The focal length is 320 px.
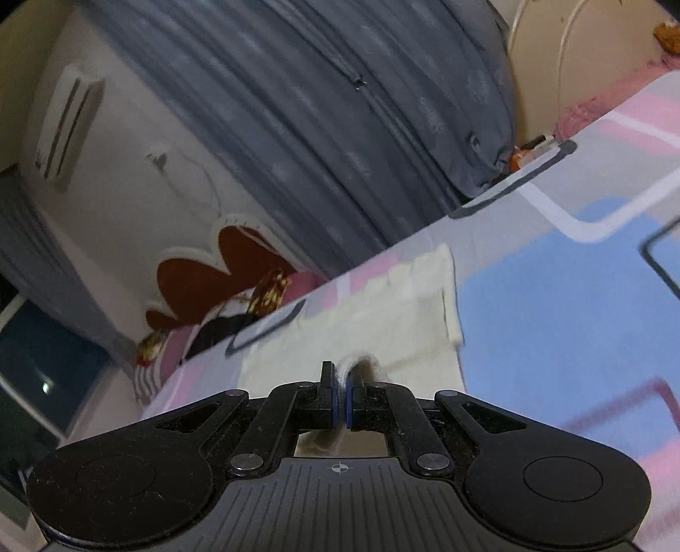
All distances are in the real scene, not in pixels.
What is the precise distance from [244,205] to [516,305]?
4.716 ft

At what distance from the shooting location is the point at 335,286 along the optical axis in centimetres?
60.7

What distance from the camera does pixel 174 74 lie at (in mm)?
973

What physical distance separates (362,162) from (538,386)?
3.912 ft

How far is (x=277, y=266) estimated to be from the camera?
163.4 centimetres

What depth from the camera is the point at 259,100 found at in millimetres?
1074

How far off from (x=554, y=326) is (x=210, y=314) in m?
1.640

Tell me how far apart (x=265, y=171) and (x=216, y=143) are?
27.4 centimetres

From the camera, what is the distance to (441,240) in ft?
1.568

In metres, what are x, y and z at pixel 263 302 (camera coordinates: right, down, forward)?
(-0.354, 0.037, 1.427)

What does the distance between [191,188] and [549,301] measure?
1660mm

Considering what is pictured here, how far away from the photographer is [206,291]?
1816 mm

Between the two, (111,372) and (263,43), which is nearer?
(263,43)

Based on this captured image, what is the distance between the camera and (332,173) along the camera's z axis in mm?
1270

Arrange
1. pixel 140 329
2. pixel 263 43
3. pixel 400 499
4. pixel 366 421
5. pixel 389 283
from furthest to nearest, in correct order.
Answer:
pixel 140 329, pixel 263 43, pixel 389 283, pixel 366 421, pixel 400 499

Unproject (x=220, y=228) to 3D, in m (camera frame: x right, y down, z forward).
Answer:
(-0.636, -0.350, 1.577)

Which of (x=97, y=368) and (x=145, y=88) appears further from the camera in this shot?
(x=97, y=368)

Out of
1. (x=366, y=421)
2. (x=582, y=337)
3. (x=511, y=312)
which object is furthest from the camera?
(x=511, y=312)

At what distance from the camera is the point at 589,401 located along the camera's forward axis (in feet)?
0.627

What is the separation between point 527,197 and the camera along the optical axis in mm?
392

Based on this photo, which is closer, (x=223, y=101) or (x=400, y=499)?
(x=400, y=499)

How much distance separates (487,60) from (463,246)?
3.125ft

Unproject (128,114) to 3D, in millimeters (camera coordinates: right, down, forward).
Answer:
(-1123, -958, 1194)
